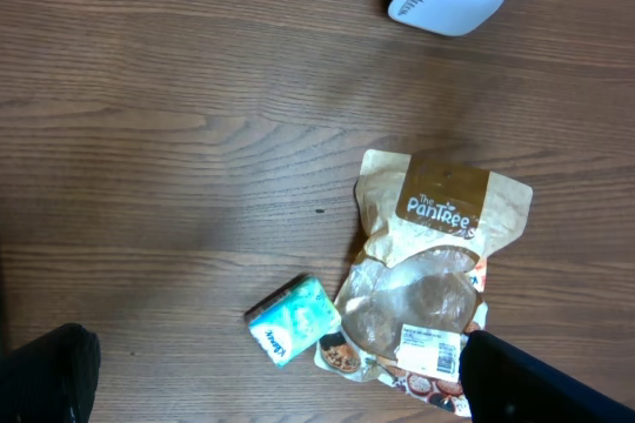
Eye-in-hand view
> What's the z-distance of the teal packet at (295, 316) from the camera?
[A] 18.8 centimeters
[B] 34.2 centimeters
[B] 34.2 centimeters
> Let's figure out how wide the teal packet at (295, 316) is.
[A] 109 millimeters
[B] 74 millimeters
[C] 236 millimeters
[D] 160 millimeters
[B] 74 millimeters
